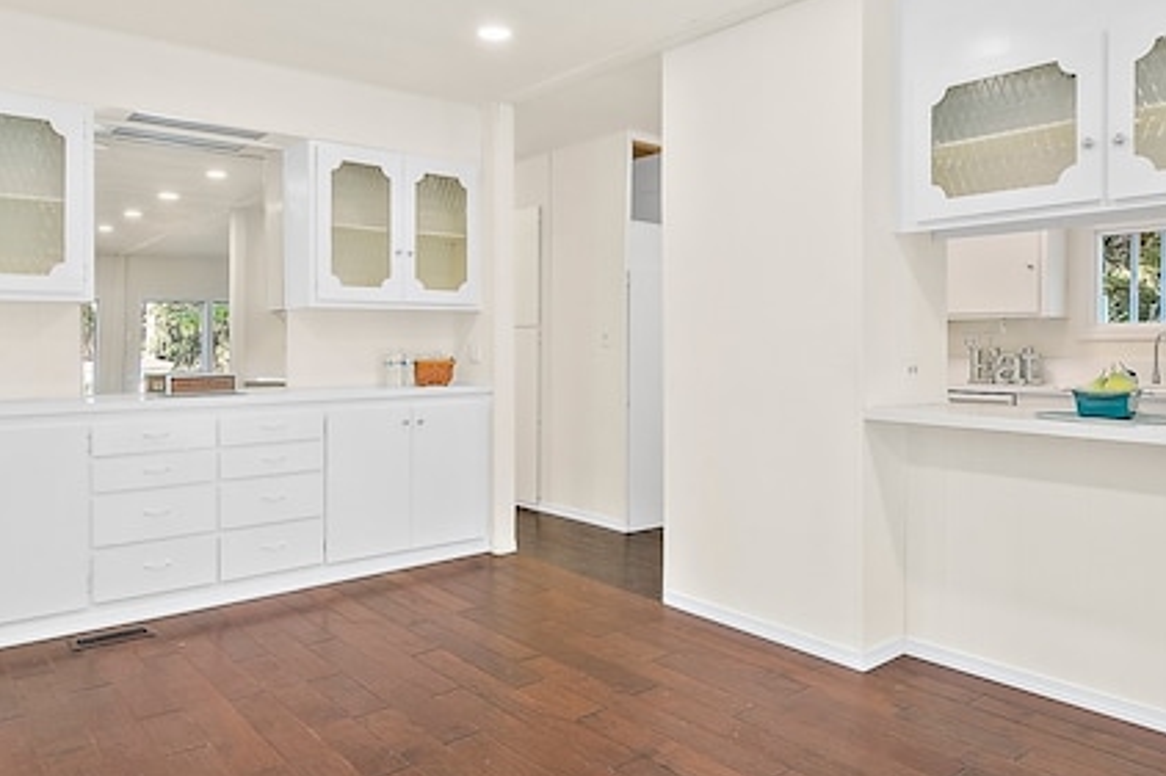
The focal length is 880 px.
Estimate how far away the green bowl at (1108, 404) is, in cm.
281.8
